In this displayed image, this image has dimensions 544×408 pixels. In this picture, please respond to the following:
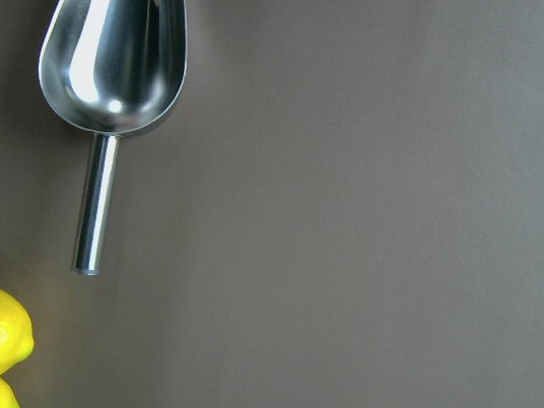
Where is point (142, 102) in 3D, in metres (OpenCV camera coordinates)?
(-0.095, -0.075, 0.347)

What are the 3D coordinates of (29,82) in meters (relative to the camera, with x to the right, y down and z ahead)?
(-0.184, -0.092, 0.363)

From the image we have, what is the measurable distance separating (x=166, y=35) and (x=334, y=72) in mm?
127

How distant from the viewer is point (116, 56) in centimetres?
34.5

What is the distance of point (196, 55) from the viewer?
0.361m

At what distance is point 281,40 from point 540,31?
0.202 metres

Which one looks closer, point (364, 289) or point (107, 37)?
point (107, 37)

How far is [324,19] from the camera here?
14.08 inches

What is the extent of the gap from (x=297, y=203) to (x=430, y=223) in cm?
10.8

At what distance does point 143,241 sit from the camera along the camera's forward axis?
375mm

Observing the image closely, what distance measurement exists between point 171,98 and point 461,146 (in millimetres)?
225

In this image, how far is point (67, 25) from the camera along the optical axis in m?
0.331

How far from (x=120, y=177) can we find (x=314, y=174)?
15.1cm

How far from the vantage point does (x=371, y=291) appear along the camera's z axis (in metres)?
0.378

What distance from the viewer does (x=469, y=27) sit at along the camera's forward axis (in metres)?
0.358

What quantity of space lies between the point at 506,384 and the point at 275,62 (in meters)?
0.325

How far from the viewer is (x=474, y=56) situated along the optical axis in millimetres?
360

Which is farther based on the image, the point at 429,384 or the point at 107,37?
the point at 429,384

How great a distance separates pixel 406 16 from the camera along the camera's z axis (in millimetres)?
357

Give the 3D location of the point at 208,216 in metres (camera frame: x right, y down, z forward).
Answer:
(-0.050, 0.010, 0.373)
